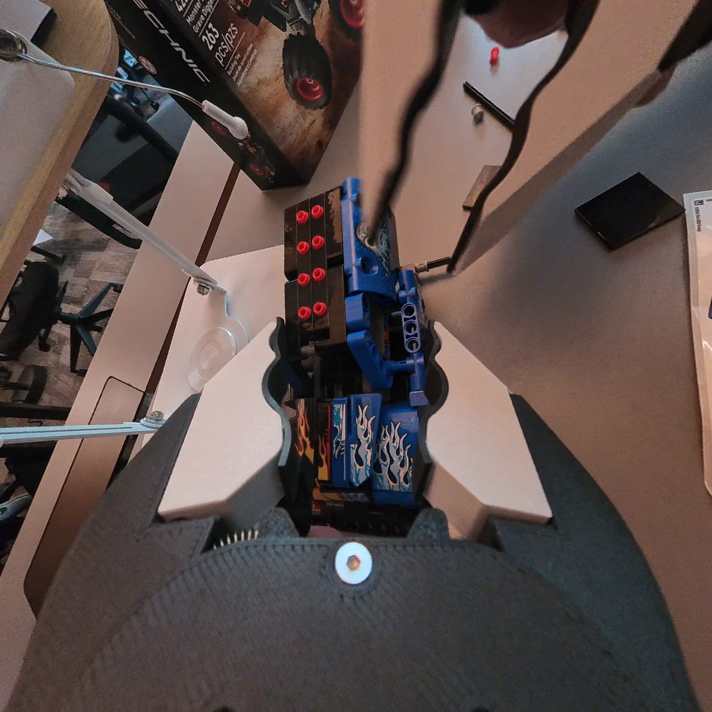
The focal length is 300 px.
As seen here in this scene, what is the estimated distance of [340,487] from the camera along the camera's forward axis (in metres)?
0.13

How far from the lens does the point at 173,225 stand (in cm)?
40.4

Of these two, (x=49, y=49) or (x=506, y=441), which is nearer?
(x=506, y=441)

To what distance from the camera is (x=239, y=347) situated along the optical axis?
26.4cm

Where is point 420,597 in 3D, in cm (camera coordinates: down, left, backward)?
(3.7, -1.0, -4.5)

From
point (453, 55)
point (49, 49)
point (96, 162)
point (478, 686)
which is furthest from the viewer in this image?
point (96, 162)

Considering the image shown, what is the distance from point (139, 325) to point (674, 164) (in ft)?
1.61

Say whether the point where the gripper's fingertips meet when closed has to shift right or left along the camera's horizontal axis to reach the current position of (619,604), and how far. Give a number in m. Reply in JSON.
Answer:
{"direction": "right", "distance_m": 0.042}

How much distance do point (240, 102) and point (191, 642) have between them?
296 mm

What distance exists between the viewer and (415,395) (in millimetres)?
128

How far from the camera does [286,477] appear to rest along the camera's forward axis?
7.2 cm

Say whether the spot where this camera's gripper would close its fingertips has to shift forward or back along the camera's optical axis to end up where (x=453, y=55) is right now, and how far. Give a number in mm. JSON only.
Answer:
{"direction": "forward", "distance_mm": 94}

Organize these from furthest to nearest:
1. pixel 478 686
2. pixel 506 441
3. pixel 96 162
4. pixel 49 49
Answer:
pixel 96 162
pixel 49 49
pixel 506 441
pixel 478 686

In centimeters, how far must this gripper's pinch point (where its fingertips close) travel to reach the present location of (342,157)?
21.0

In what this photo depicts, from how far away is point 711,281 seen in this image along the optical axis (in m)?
0.13

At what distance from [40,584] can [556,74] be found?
0.57 m

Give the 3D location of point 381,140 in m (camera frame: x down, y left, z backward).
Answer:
(-0.065, -0.008, -0.090)

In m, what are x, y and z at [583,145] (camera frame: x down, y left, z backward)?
(-0.056, -0.061, -0.080)

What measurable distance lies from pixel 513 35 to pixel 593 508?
16.9cm

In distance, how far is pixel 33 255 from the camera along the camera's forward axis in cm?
307.3

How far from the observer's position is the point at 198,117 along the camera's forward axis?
25.2 cm

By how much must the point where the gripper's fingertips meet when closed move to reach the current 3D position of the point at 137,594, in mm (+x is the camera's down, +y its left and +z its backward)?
(54, 36, 103)

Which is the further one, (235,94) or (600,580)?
(235,94)

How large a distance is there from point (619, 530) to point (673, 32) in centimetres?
10.6

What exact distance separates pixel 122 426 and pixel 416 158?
0.32m

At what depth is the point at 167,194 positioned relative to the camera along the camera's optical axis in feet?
1.44
